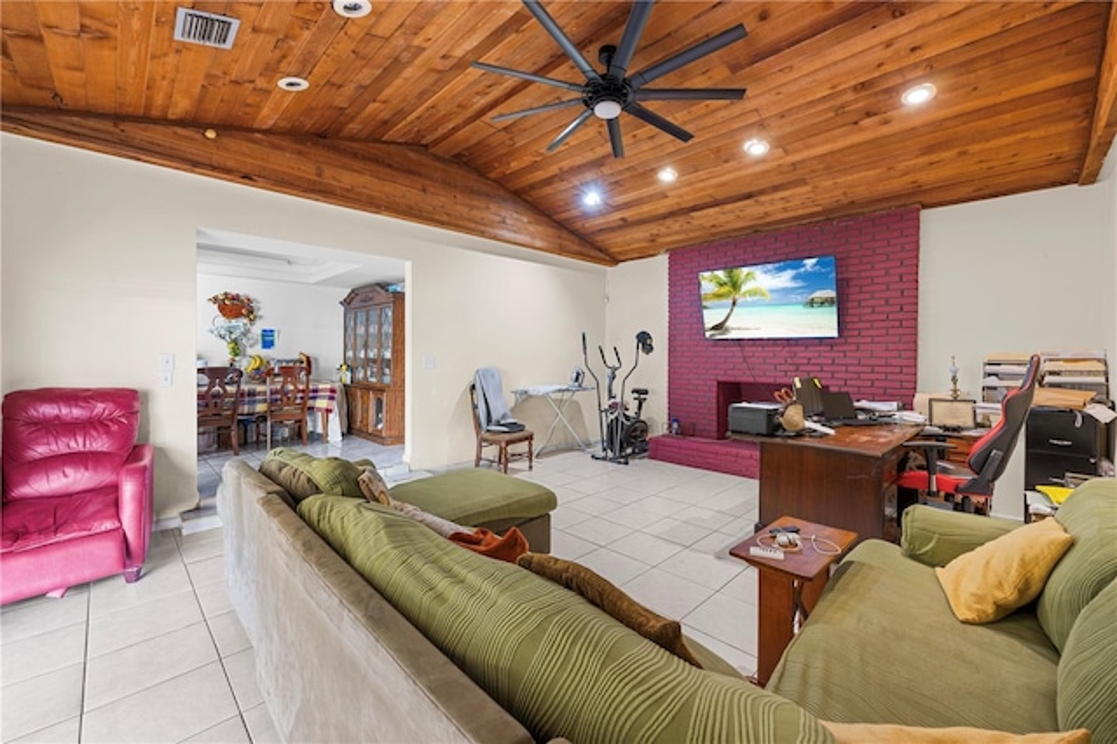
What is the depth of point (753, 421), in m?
3.043
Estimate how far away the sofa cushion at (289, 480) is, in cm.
182.7
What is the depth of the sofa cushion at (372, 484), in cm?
179.6
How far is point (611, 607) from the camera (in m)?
0.924
